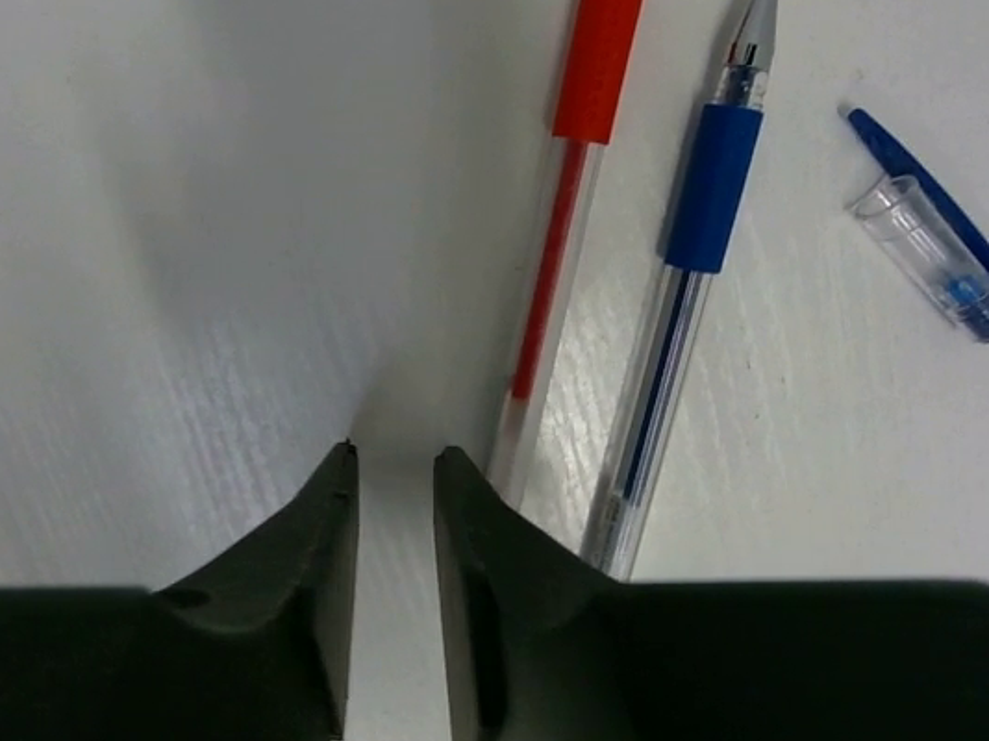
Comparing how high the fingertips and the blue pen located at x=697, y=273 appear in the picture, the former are lower.
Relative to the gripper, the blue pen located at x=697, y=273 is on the right.
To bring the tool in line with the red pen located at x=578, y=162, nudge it right.
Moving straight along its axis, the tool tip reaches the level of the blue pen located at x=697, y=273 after 2 centimeters.
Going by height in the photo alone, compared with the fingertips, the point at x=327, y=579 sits lower.
